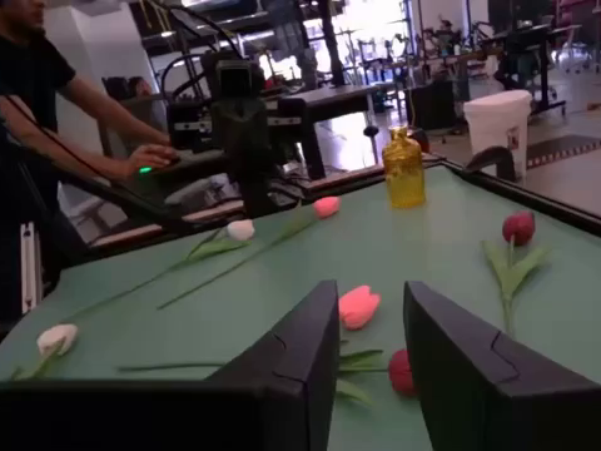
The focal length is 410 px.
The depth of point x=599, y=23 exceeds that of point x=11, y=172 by 338 cm.
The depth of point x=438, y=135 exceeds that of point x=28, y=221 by 375 cm.
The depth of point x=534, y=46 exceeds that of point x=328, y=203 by 353 cm.
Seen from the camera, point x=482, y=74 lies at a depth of 449 cm.
